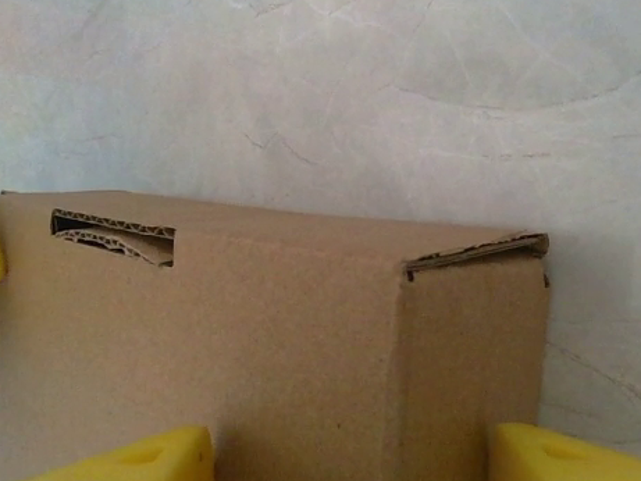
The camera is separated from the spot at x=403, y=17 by 0.130 m.
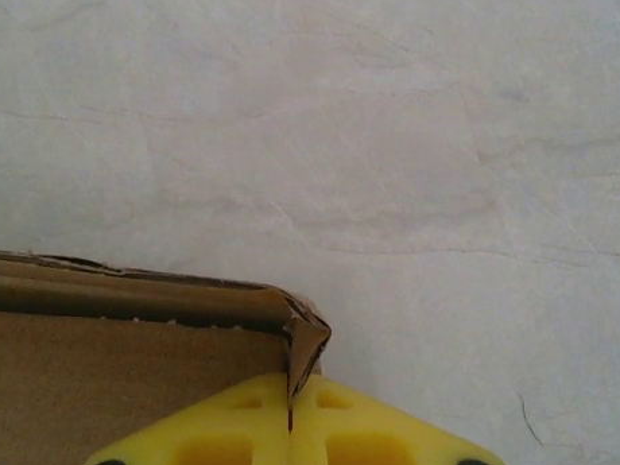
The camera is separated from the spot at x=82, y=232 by 0.243 m.
